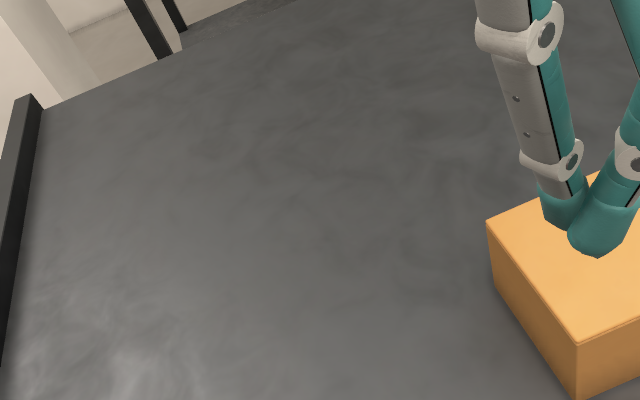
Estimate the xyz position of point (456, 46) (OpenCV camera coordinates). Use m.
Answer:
(0.170, -0.191, 0.719)

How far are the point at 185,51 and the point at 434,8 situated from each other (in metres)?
0.401

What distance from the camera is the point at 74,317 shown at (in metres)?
0.586

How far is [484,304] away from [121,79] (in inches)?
27.97

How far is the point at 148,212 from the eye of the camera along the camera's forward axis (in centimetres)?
67.0

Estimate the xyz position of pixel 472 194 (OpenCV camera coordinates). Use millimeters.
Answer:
(143, -5, 543)

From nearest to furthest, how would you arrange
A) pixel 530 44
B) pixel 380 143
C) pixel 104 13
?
pixel 530 44, pixel 380 143, pixel 104 13

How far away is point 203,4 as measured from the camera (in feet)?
9.889

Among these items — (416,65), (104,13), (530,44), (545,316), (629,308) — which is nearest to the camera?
(530,44)

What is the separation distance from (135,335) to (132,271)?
0.280 feet

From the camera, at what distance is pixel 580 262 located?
36.7 cm

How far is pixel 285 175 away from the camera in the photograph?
2.111 feet

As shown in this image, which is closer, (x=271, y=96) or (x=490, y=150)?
(x=490, y=150)

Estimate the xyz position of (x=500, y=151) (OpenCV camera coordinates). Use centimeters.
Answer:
(17.8, -4.8, 57.1)

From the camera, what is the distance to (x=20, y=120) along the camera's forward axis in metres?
0.869

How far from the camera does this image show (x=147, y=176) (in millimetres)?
722

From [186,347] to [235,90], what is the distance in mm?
403

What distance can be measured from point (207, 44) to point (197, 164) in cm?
30.4

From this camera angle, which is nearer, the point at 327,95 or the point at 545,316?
the point at 545,316

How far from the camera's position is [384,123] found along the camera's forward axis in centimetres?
65.5

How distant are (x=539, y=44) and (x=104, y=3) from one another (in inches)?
139.00

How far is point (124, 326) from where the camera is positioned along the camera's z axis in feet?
1.830
